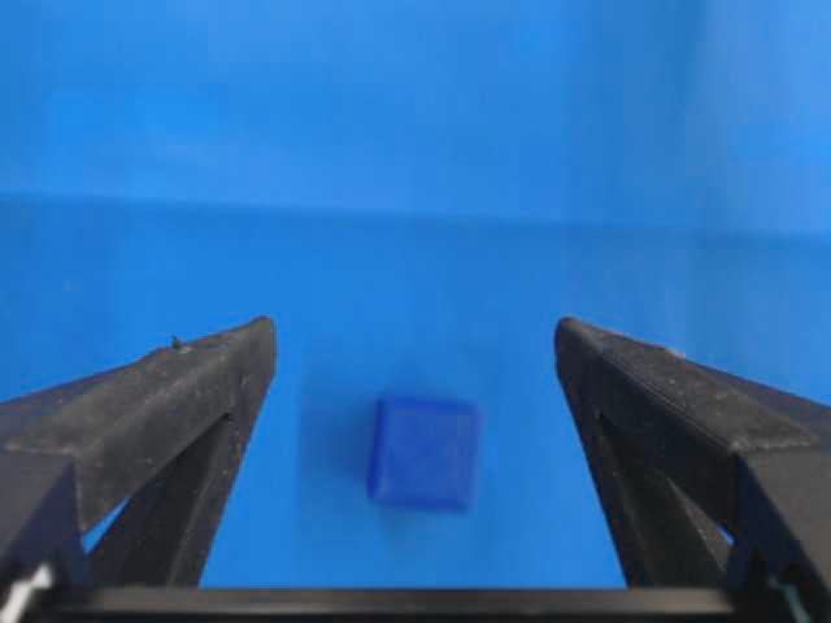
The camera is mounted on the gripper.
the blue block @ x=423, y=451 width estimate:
1.7 inches.
